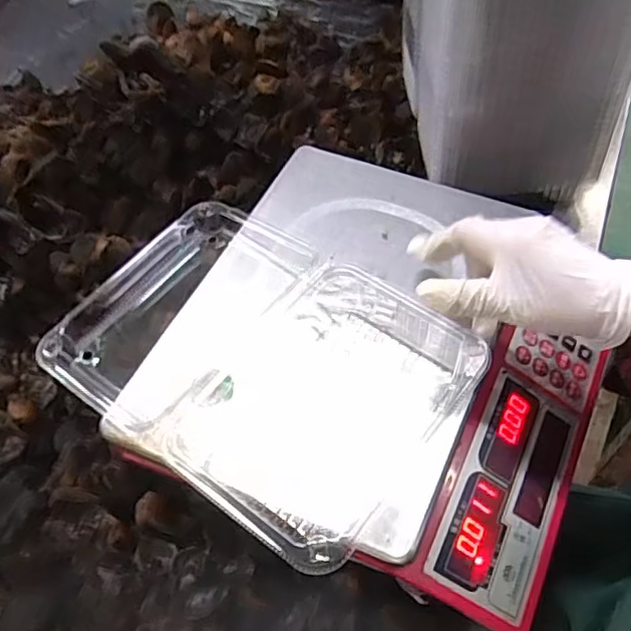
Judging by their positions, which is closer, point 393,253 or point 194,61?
point 393,253

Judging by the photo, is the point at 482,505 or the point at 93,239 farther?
the point at 93,239

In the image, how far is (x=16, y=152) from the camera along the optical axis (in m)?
0.573

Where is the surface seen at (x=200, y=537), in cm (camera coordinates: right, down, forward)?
(-7.7, 15.5, 41.2)

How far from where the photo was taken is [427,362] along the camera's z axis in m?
0.399

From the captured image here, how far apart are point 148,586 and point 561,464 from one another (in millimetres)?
298

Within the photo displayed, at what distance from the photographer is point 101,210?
0.617 m

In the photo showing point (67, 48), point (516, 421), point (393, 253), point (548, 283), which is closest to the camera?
point (548, 283)

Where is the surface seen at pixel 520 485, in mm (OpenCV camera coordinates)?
(144, 119, 391)

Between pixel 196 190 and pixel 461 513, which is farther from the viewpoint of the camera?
pixel 196 190

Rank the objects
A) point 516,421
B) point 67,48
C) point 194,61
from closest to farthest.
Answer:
1. point 516,421
2. point 194,61
3. point 67,48

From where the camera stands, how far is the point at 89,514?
0.442 meters

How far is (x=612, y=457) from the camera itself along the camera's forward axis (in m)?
0.825

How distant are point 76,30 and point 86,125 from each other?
438mm

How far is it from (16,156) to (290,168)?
24.8 centimetres

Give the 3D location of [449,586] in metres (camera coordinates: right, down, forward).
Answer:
(0.085, 0.170, 0.351)

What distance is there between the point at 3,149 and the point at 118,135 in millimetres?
100

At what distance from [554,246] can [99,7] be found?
0.873m

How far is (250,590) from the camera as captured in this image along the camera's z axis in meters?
0.400

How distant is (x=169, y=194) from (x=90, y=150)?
0.076m

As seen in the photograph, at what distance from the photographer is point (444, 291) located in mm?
330

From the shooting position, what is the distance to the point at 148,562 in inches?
16.13

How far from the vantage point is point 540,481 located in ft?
1.301
